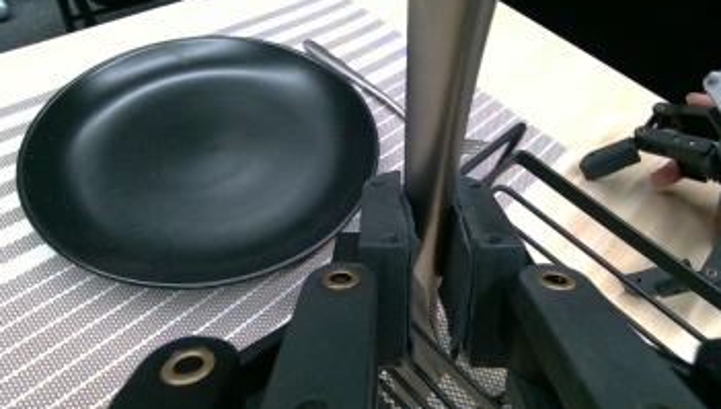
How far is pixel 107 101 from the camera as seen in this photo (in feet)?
1.01

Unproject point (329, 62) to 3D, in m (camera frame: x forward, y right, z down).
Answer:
(0.377, -0.026, -0.120)

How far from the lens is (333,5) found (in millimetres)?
436

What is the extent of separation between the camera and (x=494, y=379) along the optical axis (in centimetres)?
23.4

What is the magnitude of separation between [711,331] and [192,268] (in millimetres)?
309

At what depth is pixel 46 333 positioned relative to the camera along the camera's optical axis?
0.23 m

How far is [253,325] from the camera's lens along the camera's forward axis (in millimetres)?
244

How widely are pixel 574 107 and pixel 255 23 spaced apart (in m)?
0.30

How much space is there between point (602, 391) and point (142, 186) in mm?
284

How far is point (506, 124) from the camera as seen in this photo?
14.10 inches

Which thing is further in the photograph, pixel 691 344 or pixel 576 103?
pixel 576 103

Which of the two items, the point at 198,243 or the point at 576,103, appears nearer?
the point at 198,243

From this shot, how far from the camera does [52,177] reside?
0.872 feet

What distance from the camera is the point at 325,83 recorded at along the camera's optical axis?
33.1 centimetres

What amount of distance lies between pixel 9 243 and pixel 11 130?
93 millimetres

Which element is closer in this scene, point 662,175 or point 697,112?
point 697,112

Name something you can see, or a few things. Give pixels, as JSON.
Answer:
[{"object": "flat steel utensil", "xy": [448, 66]}]

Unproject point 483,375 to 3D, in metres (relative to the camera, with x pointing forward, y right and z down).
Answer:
(0.235, 0.065, 0.090)
